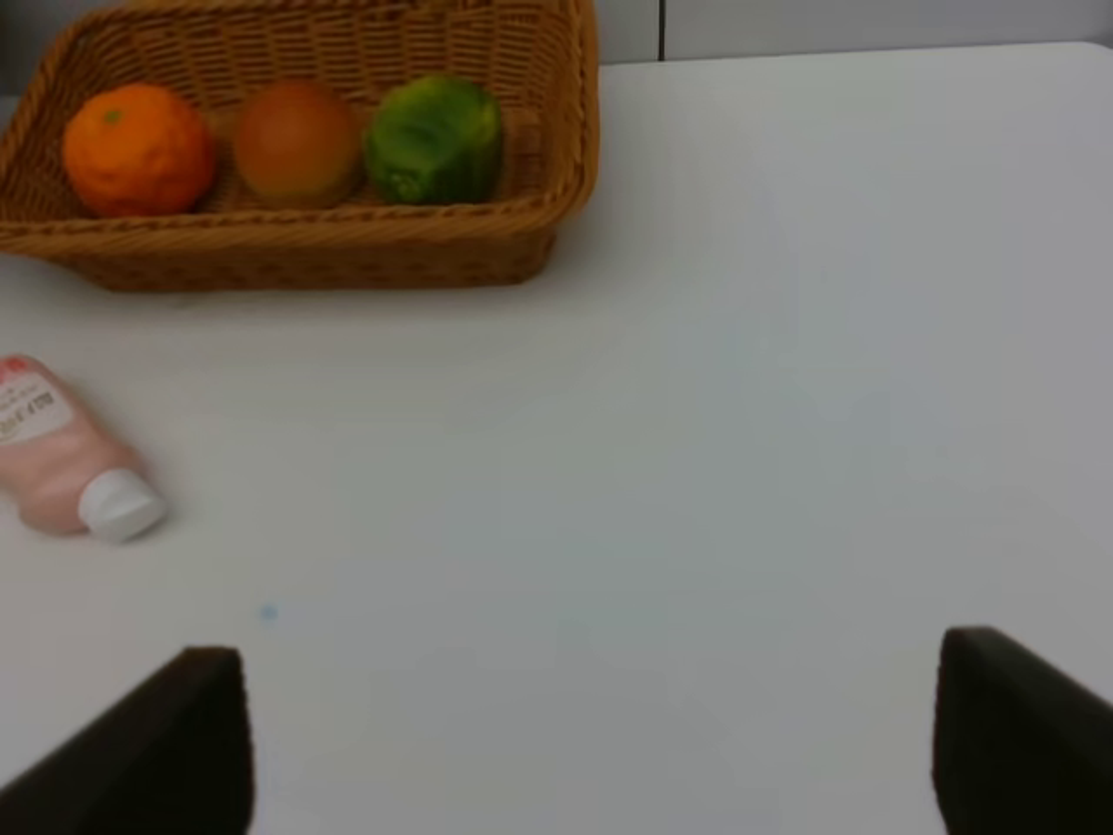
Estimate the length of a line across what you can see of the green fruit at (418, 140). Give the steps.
Actual size ≈ 6.6 cm
Edges: (364, 140), (501, 140)
Size in pixels = 501 - 364 = 137 px
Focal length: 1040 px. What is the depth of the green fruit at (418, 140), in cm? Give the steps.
Depth = focal length * actual size / size in pixels = 1040 * 6.6 / 137 = 50.1 cm
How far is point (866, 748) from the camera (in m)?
0.36
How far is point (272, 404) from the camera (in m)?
0.48
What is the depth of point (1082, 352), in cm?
46.5
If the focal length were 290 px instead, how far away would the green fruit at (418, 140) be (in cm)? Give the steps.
Depth = focal length * actual size / size in pixels = 290 * 6.6 / 137 = 14.0 cm
